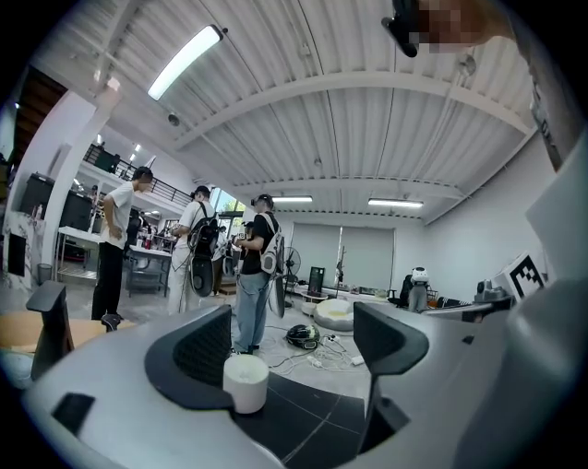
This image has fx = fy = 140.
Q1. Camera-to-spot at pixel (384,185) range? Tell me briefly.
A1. About 236 cm.

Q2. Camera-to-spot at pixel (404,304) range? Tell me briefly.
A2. About 291 cm.

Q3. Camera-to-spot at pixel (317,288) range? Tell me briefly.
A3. About 374 cm.

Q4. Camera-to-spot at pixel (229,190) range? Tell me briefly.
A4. About 350 cm.

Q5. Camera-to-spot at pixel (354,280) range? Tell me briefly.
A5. About 405 cm.

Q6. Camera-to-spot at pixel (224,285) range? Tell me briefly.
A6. About 345 cm.

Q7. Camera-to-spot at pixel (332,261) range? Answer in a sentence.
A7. It's roughly 437 cm from the lens.

